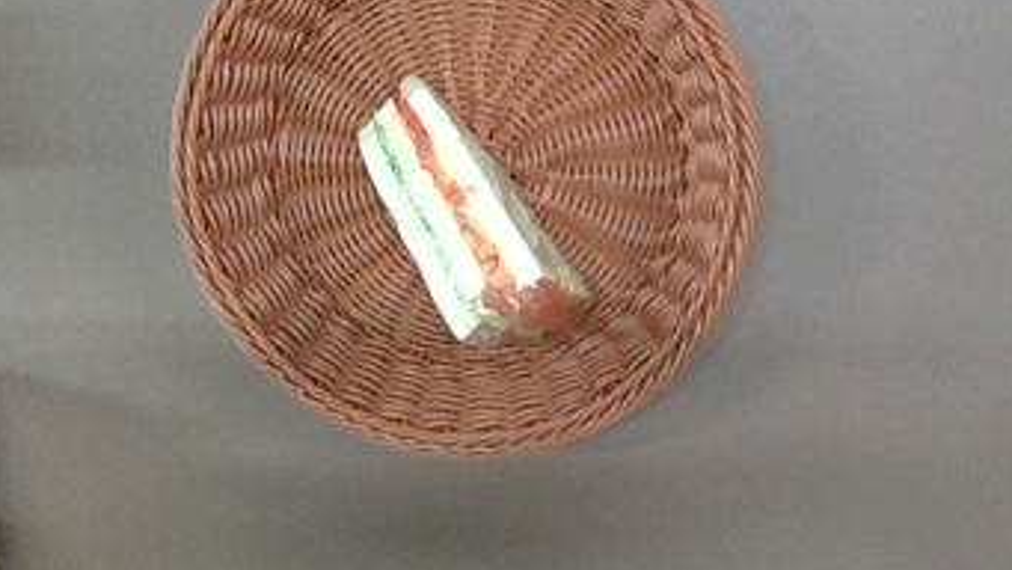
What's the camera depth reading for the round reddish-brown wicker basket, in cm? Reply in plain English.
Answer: The distance from the camera to the round reddish-brown wicker basket is 57 centimetres.
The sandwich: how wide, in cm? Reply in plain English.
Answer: The sandwich is roughly 6 centimetres across.
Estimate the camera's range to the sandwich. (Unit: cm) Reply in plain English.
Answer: The camera sees the sandwich at a depth of 53 centimetres.
